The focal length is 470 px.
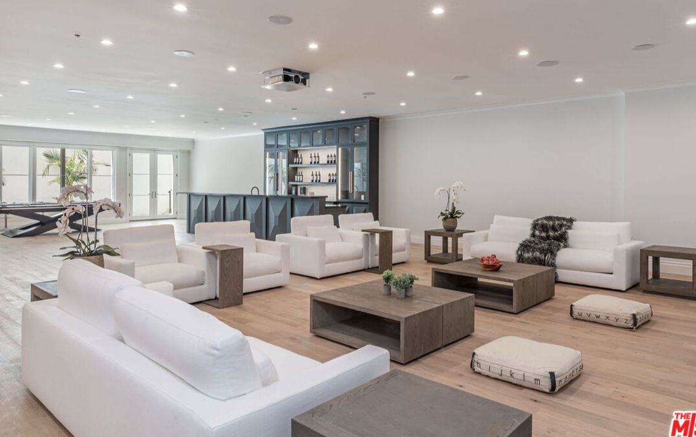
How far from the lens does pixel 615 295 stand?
5.61 metres

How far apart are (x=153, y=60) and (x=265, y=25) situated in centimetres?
206

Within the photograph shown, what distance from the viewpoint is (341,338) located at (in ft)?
12.3

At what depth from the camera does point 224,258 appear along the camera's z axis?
4878 mm

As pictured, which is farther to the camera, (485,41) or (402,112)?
(402,112)

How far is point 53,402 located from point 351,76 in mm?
5235

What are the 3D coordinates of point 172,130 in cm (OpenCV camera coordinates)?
(-502, -252, 1342)

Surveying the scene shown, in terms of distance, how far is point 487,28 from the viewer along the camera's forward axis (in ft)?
14.6

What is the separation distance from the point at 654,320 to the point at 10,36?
706cm

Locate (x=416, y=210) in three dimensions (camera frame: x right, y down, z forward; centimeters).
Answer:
(146, -18, 1007)

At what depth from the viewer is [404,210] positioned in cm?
1026

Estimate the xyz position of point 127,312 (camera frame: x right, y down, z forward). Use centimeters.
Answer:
(-93, 40, 199)

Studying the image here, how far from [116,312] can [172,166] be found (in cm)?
1510

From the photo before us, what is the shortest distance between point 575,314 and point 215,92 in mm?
6216

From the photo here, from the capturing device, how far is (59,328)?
2.33 metres

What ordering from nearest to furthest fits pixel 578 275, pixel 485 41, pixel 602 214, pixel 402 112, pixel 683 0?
pixel 683 0 → pixel 485 41 → pixel 578 275 → pixel 602 214 → pixel 402 112

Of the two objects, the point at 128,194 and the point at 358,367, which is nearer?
the point at 358,367

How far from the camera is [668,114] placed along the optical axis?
22.4 ft

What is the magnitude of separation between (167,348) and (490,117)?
8.27 metres

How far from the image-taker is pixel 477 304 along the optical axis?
16.3ft

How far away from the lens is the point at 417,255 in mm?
8490

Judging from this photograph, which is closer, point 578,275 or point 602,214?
point 578,275

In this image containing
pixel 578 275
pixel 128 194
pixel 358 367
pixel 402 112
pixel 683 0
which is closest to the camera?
pixel 358 367
